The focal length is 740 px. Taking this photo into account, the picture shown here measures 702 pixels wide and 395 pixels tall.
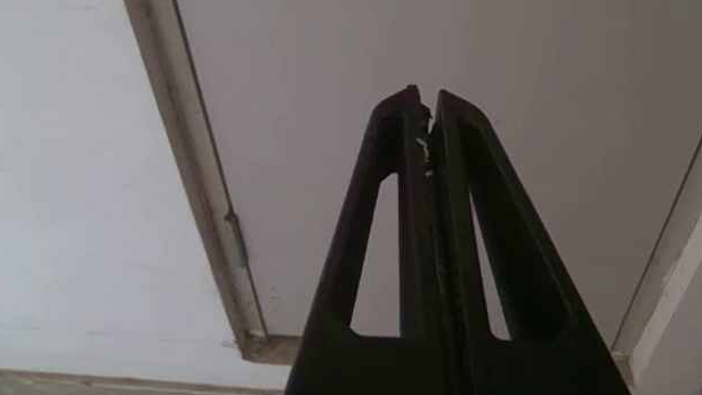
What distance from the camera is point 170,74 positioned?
730mm

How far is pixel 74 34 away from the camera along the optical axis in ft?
2.188

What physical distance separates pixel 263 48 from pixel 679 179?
45.2 centimetres

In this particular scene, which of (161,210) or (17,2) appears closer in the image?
(17,2)

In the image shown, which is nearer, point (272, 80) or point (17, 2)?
point (17, 2)

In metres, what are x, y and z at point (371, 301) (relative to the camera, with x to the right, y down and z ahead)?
(0.027, 0.133, 0.991)

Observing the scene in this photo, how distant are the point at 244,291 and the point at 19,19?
50.6cm

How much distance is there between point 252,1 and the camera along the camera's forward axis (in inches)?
25.64

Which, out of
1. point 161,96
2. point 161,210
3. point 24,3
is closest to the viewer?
point 24,3

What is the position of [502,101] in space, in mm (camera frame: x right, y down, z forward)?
(147, -95, 715)

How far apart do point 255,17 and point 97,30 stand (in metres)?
0.140

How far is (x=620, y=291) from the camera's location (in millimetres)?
954

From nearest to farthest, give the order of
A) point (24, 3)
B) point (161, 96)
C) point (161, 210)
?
point (24, 3) → point (161, 96) → point (161, 210)

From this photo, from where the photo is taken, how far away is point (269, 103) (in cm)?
74.9

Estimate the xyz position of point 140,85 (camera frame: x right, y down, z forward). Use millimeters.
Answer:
(-200, -109, 707)

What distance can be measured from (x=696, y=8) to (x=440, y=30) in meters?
0.216

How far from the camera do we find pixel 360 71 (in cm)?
70.2

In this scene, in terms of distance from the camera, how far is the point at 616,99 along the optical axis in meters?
0.699

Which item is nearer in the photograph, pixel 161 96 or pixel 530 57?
pixel 530 57

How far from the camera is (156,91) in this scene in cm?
71.7

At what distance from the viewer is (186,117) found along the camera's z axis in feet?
2.551

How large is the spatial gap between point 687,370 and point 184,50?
30.72 inches

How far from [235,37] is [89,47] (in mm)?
132
